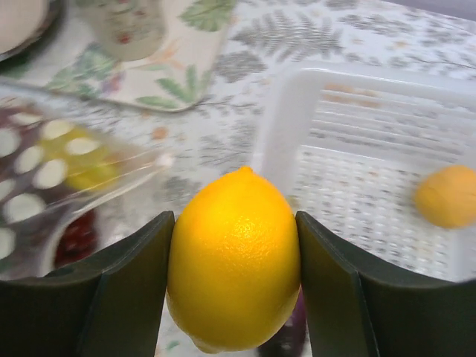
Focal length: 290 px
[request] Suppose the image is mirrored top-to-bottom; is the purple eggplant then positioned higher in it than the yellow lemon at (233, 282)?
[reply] yes
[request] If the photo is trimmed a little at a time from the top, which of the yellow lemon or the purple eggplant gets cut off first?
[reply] the yellow lemon
